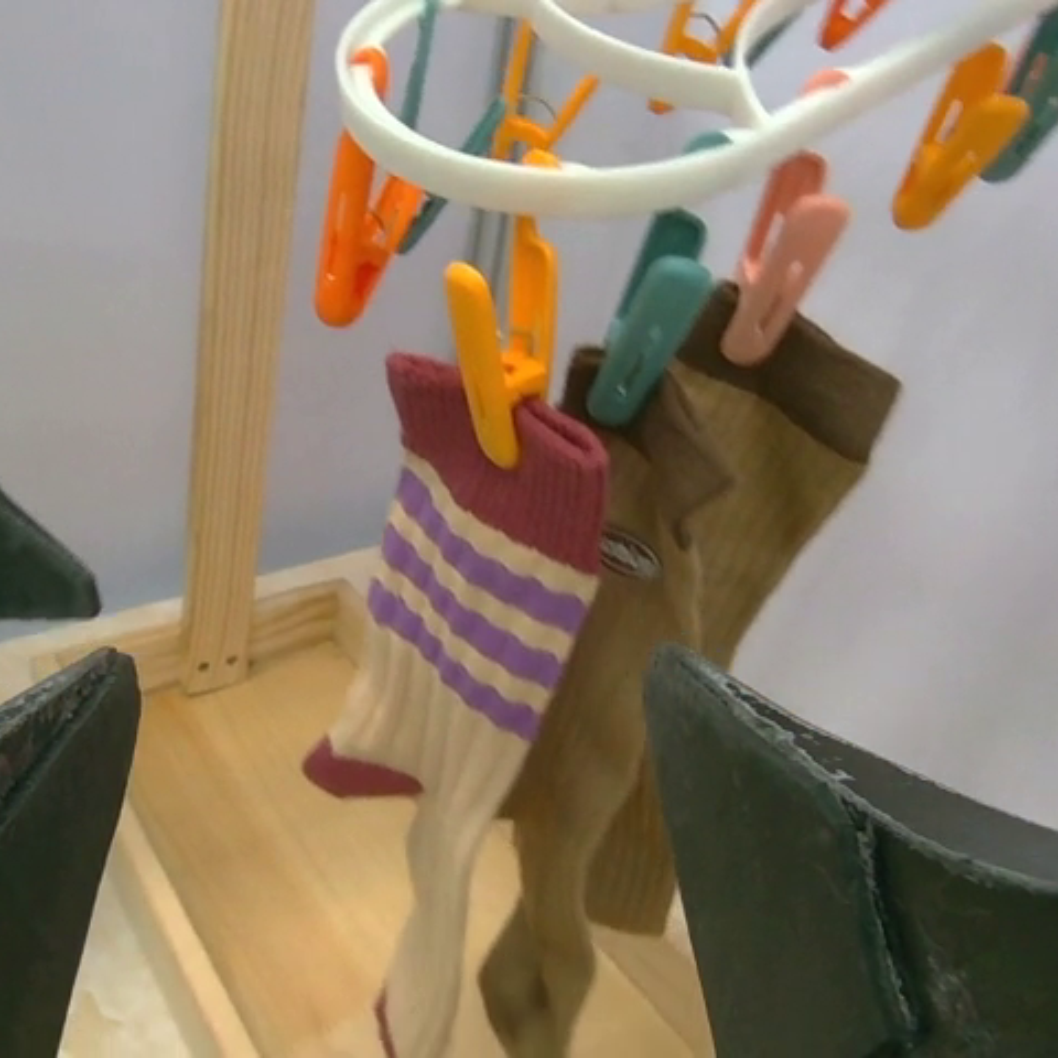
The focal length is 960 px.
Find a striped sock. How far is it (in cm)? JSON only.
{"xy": [483, 583], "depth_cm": 27.7}
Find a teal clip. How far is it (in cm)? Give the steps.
Position in the image: (673, 285)
Endpoints: (609, 424), (698, 218)
Span in pixels = √((698 − 609)² + (424 − 218)²) = 224 px
Actual span ≈ 5.6 cm
Depth = focal length × actual span / span in pixels = 960 × 5.6 / 224 = 24.0 cm
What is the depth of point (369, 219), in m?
0.281
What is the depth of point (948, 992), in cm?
6.7
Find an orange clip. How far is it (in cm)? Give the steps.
Position in the image: (977, 115)
Endpoints: (921, 229), (1007, 57)
Span in pixels = √((1007 − 921)² + (229 − 57)²) = 192 px
Actual span ≈ 5.8 cm
Depth = focal length × actual span / span in pixels = 960 × 5.8 / 192 = 29.0 cm
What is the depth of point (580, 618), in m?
0.267
